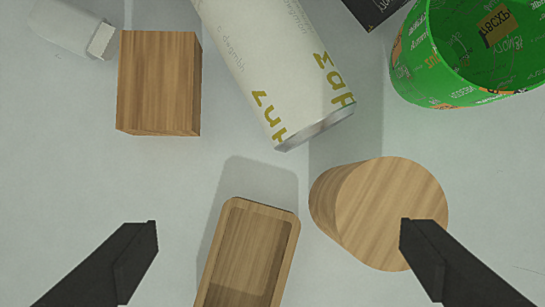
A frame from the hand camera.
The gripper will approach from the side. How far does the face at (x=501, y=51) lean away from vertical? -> ~9°
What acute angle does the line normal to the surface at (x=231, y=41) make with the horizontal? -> ~41°
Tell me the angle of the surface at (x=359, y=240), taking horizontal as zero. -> ~0°
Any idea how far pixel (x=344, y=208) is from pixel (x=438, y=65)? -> ~78mm
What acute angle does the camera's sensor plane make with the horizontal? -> ~5°
